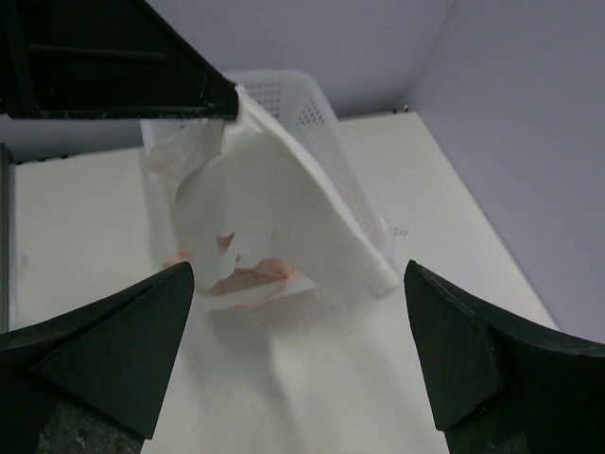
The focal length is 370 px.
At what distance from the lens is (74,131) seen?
1.835ft

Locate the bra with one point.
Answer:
(248, 278)

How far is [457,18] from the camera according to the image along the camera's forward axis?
0.614m

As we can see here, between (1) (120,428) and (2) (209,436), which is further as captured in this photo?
(2) (209,436)

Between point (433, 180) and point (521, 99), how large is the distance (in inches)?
7.30

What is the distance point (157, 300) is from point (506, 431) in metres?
0.098

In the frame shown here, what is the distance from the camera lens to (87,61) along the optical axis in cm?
14.2

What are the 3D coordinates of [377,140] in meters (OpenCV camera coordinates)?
(0.126, -0.157, 0.690)

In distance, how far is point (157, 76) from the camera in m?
0.155

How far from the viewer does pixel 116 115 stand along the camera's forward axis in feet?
0.496

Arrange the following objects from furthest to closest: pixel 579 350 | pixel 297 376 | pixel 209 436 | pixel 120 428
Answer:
1. pixel 297 376
2. pixel 209 436
3. pixel 120 428
4. pixel 579 350

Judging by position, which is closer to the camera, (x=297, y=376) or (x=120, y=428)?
(x=120, y=428)

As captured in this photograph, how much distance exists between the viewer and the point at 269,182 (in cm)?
20.2

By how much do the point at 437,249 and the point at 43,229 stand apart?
56.8cm

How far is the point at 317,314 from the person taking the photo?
0.500 m

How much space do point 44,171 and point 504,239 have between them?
0.722 meters

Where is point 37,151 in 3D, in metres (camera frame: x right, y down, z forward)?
(-0.415, -0.112, 0.559)

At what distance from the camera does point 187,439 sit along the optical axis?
0.400 metres
